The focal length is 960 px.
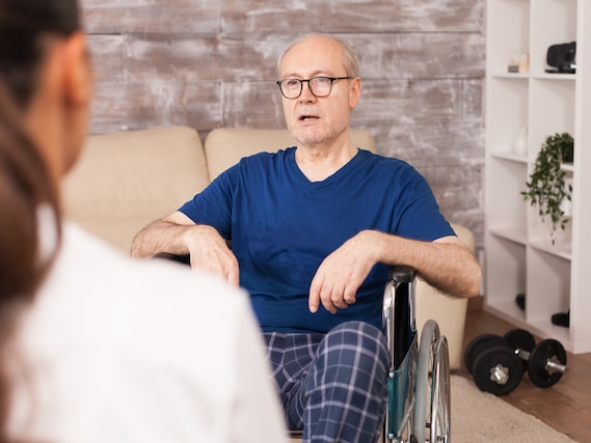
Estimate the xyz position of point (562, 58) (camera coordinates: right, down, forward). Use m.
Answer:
(1.00, -0.61, 3.60)

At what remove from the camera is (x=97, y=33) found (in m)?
3.64

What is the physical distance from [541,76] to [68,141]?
320 cm

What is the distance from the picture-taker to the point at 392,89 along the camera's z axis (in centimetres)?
402

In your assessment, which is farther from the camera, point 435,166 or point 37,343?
point 435,166

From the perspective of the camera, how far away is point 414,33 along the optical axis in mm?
4002

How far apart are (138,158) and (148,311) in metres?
2.74

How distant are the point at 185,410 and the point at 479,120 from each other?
144 inches

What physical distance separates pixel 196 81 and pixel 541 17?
54.8 inches

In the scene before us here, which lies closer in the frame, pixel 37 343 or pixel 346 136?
pixel 37 343

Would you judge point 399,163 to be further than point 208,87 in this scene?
No

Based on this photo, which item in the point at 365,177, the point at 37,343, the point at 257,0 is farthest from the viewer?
the point at 257,0

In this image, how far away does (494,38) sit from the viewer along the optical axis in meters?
4.08

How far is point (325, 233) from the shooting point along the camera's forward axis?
2.17 m

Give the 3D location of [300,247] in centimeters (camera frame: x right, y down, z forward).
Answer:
(1, 6, 218)

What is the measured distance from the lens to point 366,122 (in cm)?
401

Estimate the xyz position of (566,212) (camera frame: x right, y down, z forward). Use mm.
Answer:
(1053, -36, 3721)

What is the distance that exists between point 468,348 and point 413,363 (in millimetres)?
1273

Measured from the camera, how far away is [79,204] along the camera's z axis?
327 centimetres

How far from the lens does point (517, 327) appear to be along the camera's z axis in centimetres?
393

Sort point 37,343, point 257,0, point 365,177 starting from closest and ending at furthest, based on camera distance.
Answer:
1. point 37,343
2. point 365,177
3. point 257,0

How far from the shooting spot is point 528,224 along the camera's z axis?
390 cm

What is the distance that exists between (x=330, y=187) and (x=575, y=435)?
1182 mm
